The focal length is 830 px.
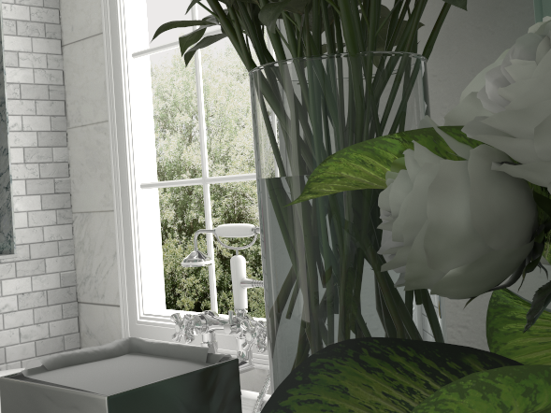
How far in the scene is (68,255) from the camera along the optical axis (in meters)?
3.58

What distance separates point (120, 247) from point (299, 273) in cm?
285

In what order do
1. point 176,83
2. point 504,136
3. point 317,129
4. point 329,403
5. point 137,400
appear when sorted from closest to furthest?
point 504,136 < point 329,403 < point 137,400 < point 317,129 < point 176,83

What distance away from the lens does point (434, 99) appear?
32.0 inches

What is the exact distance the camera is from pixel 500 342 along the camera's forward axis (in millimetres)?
577

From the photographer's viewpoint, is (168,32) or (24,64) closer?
(24,64)

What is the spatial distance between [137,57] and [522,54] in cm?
301

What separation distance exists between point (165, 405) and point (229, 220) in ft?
33.0

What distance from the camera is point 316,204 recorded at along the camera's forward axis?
55 centimetres

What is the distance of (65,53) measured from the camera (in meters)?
3.56

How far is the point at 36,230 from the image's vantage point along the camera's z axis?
347 centimetres

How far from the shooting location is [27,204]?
11.3ft

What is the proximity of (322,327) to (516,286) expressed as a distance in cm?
29

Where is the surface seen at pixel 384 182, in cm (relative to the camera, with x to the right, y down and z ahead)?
(6, -1, 44)

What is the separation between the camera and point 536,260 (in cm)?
37

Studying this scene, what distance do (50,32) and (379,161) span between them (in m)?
3.36

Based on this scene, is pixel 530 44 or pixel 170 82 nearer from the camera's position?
pixel 530 44

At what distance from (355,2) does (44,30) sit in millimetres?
3193

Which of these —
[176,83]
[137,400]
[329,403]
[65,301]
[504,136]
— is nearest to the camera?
[504,136]

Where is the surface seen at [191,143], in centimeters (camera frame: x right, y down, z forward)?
(-112, -84, 1101)

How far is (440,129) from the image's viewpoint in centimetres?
39

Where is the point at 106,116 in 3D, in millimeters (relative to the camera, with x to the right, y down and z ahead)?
(-691, -369, 3363)
